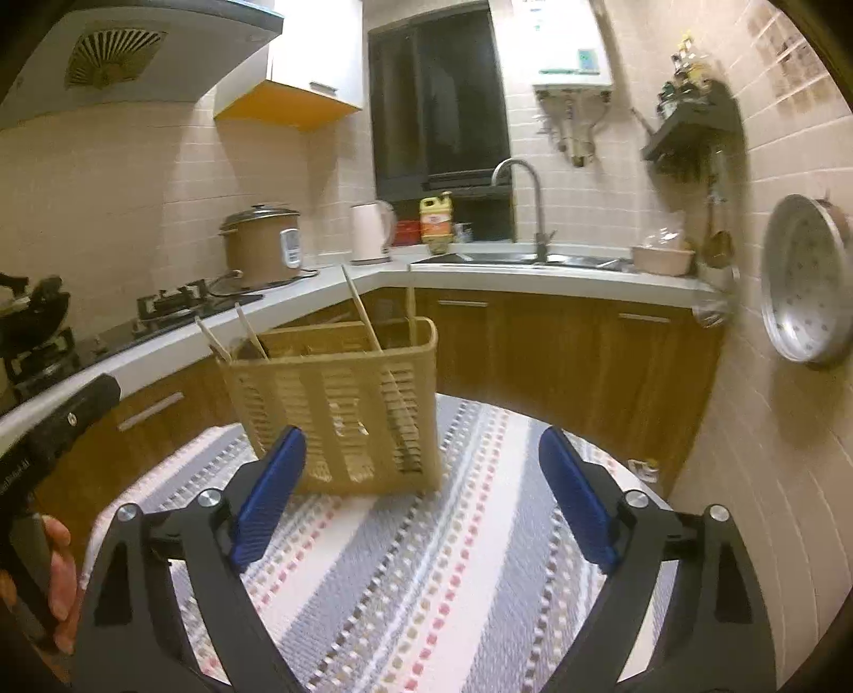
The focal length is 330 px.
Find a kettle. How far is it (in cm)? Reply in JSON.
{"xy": [371, 232], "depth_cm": 117.3}
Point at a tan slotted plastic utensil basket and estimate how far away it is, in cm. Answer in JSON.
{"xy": [341, 405], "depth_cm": 24.9}
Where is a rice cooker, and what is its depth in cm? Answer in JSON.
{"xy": [262, 246], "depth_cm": 85.3}
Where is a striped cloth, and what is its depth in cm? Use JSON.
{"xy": [427, 560], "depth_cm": 21.8}
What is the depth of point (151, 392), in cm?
40.4
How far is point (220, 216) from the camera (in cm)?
98.9
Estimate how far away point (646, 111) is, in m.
0.762
